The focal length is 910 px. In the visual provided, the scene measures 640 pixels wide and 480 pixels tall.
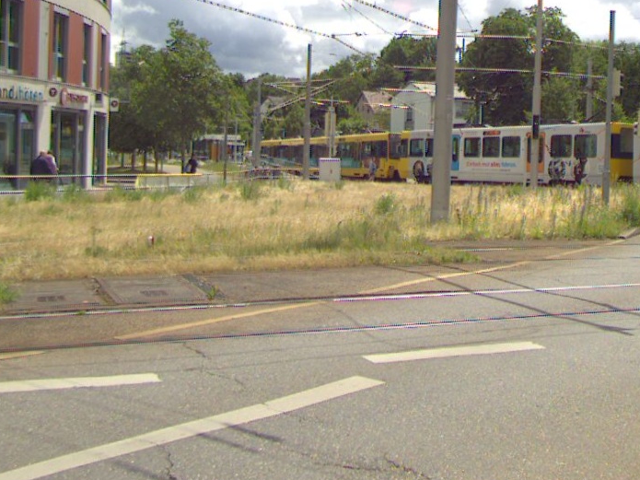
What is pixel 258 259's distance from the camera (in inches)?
465

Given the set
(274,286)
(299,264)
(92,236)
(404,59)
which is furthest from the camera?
(404,59)

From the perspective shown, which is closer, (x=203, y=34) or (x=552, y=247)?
(x=552, y=247)

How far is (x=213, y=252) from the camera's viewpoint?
38.9 feet

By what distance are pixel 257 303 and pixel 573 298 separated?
3.21m

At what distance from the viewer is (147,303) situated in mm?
8607

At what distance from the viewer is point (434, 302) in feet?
28.7

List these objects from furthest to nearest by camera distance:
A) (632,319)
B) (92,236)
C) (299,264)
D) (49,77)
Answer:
(49,77) > (92,236) > (299,264) > (632,319)

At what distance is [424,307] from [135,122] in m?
46.6

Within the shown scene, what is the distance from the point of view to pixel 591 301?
8.94 meters

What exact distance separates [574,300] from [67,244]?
7176mm

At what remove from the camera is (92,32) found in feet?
136

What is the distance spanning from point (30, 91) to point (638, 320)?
30.3 m

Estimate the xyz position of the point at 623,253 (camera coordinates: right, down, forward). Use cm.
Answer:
(429, 19, 1273)

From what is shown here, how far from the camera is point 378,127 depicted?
204ft

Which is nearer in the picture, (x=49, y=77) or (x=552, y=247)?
(x=552, y=247)

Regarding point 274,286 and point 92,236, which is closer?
point 274,286

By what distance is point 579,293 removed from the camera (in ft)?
30.6

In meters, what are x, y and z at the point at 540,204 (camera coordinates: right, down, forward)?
(4.49, -0.69, 18.31)

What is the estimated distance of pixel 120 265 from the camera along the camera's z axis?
11.0 meters

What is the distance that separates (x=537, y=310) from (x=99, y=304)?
402 centimetres

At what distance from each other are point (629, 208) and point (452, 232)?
4514 millimetres

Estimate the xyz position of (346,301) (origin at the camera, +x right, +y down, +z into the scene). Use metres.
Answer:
(0.26, 0.55, 8.60)
